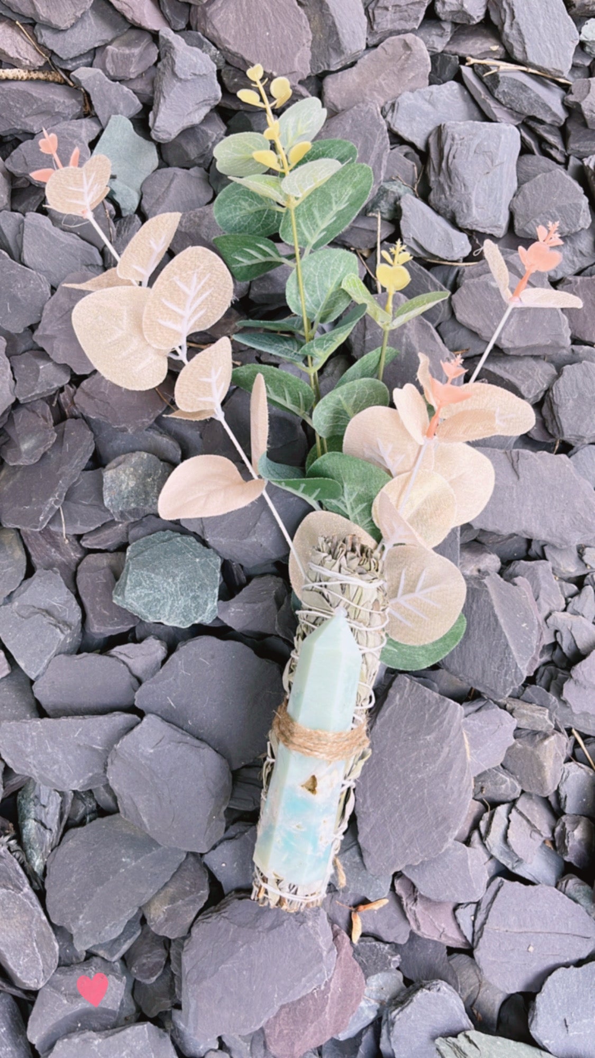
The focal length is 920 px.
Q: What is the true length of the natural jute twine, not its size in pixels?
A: 1.1 inches.
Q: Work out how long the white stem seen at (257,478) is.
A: 2.2 inches.
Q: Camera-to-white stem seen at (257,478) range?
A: 11.3 inches.
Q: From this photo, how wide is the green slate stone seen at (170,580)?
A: 1.3 inches.
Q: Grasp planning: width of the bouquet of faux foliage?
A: 6.7 inches.
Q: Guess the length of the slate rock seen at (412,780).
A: 2.4 inches.
